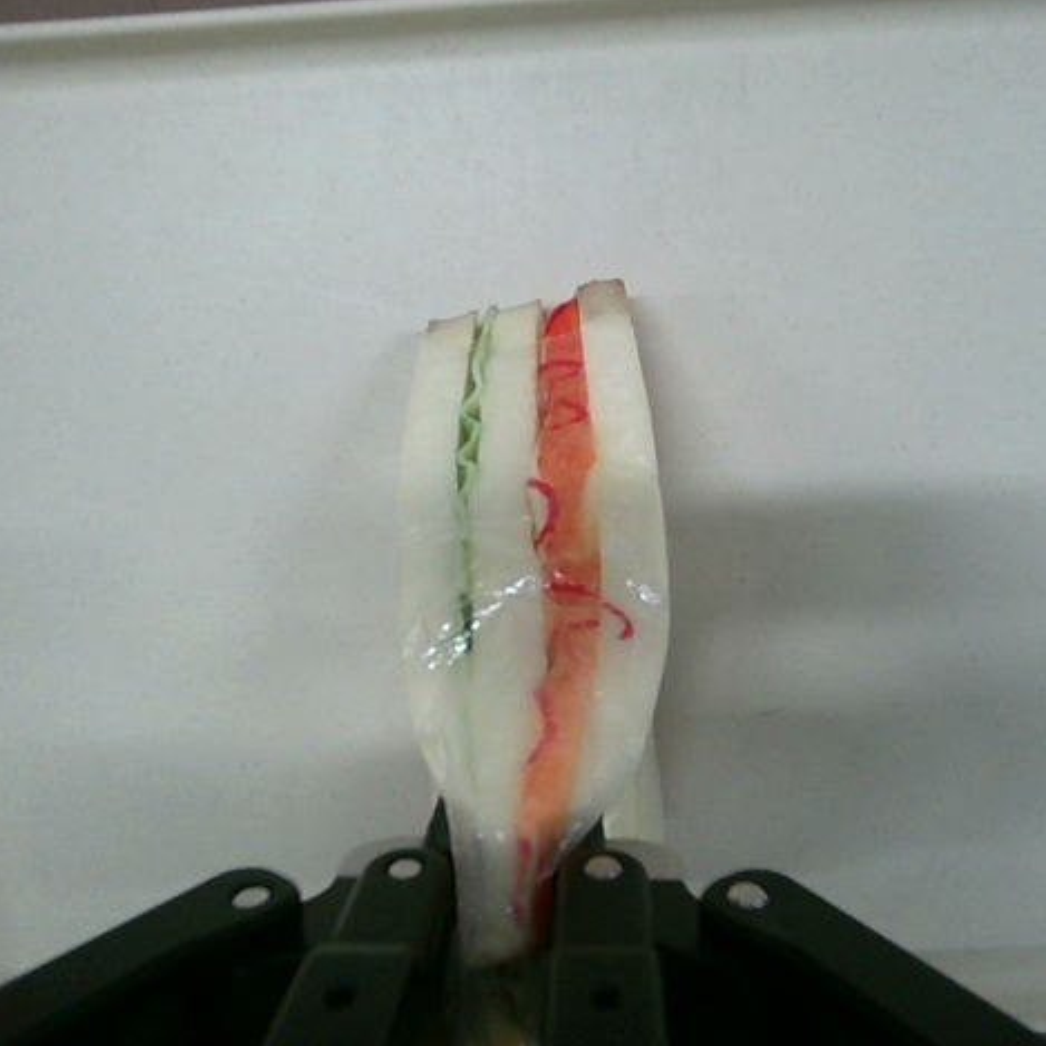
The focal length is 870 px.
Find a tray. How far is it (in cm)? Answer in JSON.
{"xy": [991, 313], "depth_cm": 20.8}
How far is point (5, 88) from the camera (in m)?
0.20
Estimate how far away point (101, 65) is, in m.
0.20
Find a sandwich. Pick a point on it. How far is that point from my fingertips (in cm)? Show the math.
Where the fingertips would meet: pixel (530, 801), depth ≈ 16.3 cm
Sandwich: pixel (534, 625), depth ≈ 14.1 cm
Ahead = object depth − fingertip depth = 14.1 − 16.3 = -2.2 cm
Right of the fingertips ≈ 0.2 cm
Down from the fingertips ≈ -3.6 cm
Distance = √(ahead² + right² + down²) = √((-2.2)² + 0.2² + (-3.6)²) = 4.2 cm
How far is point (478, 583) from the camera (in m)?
0.14
